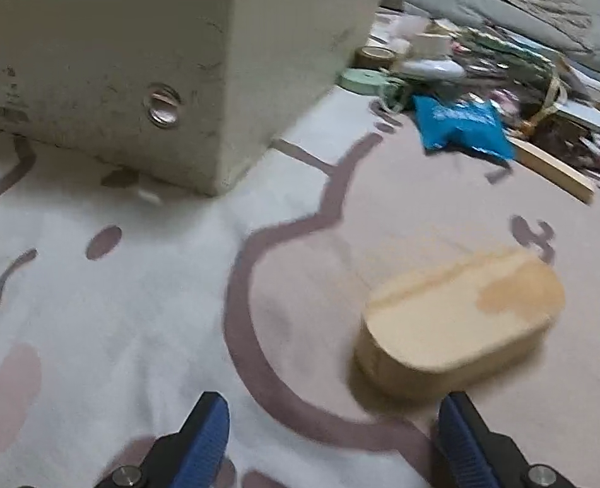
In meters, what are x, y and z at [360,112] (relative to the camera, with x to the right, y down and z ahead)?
(0.043, -0.099, 0.276)

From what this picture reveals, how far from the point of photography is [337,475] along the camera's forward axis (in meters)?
0.099

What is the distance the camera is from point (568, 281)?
15.8cm

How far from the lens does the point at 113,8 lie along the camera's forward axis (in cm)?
14.3

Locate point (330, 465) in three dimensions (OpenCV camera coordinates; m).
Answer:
(0.008, 0.065, 0.101)

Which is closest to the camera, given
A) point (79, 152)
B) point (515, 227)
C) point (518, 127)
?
point (515, 227)

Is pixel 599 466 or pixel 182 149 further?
pixel 182 149

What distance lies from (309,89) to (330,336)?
19.7cm

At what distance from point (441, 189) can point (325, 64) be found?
0.471 feet

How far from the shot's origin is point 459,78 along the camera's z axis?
26.5 cm

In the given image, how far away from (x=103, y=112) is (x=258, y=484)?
0.200 metres

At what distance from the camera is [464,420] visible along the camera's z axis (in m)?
0.089

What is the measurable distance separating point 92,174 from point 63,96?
5.5 centimetres

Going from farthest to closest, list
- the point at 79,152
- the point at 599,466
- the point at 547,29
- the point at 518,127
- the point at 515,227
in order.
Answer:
the point at 547,29 → the point at 518,127 → the point at 79,152 → the point at 515,227 → the point at 599,466

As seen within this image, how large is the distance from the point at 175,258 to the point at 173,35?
9.9cm

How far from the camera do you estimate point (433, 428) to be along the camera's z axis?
0.358 ft

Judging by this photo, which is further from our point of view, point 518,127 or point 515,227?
point 518,127

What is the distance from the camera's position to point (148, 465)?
75 millimetres

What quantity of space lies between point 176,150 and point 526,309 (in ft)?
0.578

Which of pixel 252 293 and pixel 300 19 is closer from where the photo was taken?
pixel 252 293

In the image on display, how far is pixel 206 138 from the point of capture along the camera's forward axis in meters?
0.179

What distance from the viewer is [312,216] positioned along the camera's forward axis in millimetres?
183

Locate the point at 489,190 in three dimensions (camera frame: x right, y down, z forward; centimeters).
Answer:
(11.1, -3.4, 21.0)
